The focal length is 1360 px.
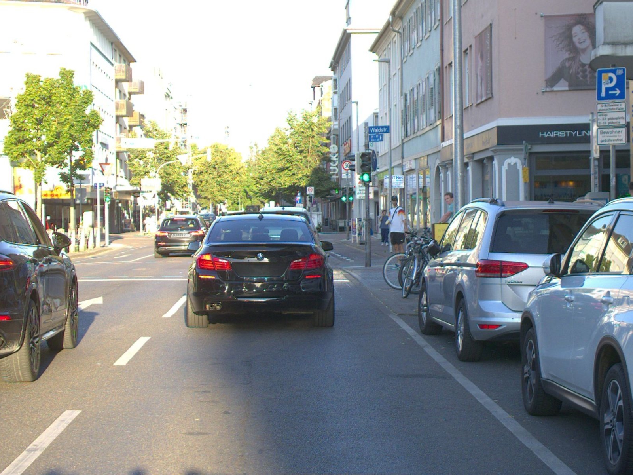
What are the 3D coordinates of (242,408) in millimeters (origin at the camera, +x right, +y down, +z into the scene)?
(-571, 1309, 10458)

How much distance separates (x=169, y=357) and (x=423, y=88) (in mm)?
49102

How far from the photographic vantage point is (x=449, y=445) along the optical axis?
8.88 metres

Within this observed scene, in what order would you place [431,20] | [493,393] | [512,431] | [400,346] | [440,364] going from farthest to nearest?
[431,20]
[400,346]
[440,364]
[493,393]
[512,431]

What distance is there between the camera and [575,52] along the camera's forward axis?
3767 centimetres

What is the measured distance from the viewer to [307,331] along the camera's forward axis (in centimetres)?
1675

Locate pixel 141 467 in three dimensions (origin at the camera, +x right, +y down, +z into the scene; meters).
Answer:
(-1.05, 1.37, 8.14)

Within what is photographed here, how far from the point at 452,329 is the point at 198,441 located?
7713 millimetres

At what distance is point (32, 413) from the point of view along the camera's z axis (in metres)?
10.2

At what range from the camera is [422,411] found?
10.5 meters

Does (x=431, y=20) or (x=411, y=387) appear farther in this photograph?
(x=431, y=20)

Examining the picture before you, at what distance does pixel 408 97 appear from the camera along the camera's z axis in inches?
2746

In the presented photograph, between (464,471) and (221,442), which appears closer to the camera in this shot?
(464,471)

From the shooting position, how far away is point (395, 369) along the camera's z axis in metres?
13.1

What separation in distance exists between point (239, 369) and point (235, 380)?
76cm

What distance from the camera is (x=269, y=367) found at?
13455 mm

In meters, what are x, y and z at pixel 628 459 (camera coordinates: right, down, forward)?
(1.73, 1.22, 7.54)

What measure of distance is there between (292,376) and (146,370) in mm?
1388

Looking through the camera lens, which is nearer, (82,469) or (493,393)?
(82,469)

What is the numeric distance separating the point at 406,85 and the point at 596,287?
62.1 meters

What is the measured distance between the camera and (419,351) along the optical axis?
14.7 m

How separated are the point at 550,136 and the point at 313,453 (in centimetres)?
3036

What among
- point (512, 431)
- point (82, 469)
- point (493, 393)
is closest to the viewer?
point (82, 469)
